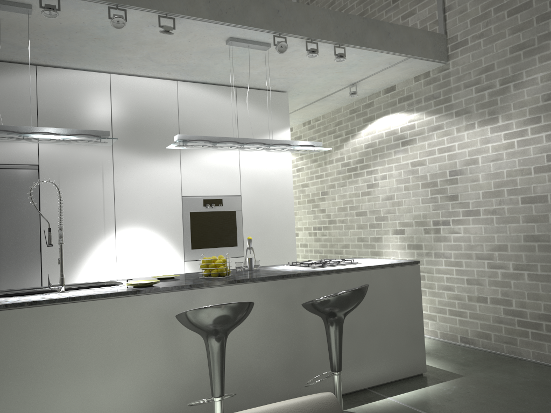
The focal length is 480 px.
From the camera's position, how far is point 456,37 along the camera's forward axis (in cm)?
498

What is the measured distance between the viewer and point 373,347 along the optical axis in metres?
3.85

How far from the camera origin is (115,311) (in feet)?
9.58

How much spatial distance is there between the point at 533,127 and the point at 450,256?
157 centimetres

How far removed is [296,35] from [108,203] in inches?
95.6

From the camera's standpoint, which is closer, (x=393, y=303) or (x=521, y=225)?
(x=393, y=303)

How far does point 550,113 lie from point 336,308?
108 inches

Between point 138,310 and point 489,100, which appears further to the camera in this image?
point 489,100

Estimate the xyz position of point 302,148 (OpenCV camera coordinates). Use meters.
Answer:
(0.24, -0.53, 4.33)

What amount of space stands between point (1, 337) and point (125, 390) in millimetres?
772

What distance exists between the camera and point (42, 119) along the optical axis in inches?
178

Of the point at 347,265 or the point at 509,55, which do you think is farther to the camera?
the point at 509,55

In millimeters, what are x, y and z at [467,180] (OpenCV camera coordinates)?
(1975, -268, 4899)

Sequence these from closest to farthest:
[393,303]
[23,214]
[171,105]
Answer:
[393,303] < [23,214] < [171,105]

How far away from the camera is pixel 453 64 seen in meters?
5.03

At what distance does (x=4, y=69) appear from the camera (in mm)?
4400

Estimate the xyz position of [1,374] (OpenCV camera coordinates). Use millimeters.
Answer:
(-1501, 920, 2612)

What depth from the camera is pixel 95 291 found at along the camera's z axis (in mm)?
3039

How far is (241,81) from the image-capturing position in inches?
212

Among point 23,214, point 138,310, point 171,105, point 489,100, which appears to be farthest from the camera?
point 171,105

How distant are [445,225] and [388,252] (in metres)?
0.98

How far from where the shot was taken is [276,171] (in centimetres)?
571

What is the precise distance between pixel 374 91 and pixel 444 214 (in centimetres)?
187
